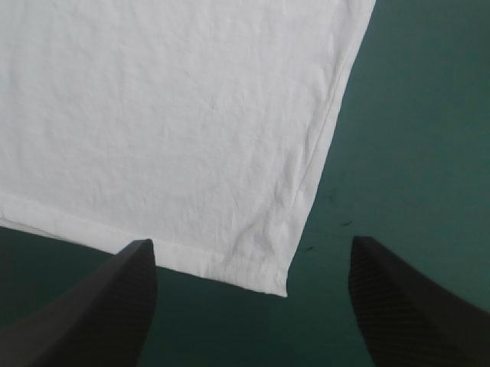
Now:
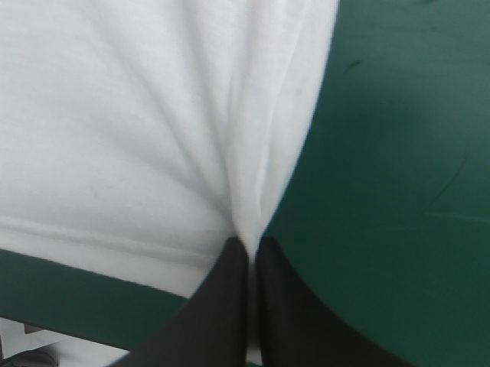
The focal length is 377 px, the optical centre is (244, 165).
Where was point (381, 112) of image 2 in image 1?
[322, 276]
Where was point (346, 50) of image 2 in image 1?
[306, 243]
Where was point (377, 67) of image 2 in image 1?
[320, 254]
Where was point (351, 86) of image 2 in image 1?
[308, 260]
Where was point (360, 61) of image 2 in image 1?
[313, 250]
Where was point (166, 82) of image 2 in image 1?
[217, 246]
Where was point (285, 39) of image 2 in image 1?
[279, 235]
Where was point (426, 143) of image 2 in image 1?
[343, 295]
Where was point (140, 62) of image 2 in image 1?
[206, 234]
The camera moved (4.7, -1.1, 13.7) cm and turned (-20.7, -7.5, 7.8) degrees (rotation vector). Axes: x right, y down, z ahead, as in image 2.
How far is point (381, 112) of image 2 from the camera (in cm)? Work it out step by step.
Same point in image 1: (322, 276)
Lens distortion: small
Corrected for the turn = (322, 276) rotated by (20.7, 7.5, -7.8) degrees = (377, 123)
Parallax in y = 123 - 112 = 11 px
Pixels from centre = 123 - 165 = -42 px
Depth = (focal length * move down - pixels from centre * move ahead) / parallax = (377 * (-1.1) - (-42) * 13.7) / 11 = (-414.7 - (-575.4)) / 11 = 160.7 / 11 = 14.6 cm
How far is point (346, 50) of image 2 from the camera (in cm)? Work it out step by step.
Same point in image 1: (306, 243)
Lens distortion: small
Corrected for the turn = (306, 243) rotated by (20.7, 7.5, -7.8) degrees = (359, 93)
Parallax in y = 93 - 50 = 43 px
Pixels from centre = 93 - 165 = -72 px
Depth = (focal length * move down - pixels from centre * move ahead) / parallax = (377 * (-1.1) - (-72) * 13.7) / 43 = (-414.7 - (-986.4)) / 43 = 571.7 / 43 = 13.3 cm
